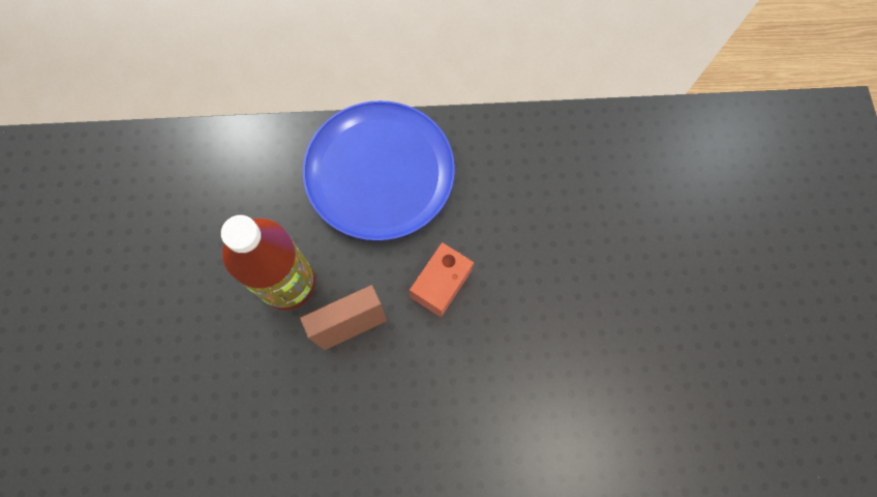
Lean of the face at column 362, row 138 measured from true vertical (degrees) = 90
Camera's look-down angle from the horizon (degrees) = 73
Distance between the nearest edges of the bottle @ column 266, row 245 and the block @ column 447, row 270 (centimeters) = 11.1
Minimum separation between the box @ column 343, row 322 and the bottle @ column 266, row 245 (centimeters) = 3.7
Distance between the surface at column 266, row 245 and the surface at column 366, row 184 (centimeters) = 21.3
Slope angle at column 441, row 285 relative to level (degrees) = 0
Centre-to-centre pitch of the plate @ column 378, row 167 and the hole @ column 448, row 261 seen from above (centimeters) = 14.7
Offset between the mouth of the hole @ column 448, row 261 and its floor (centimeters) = 1.7
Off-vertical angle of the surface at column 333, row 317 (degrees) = 89
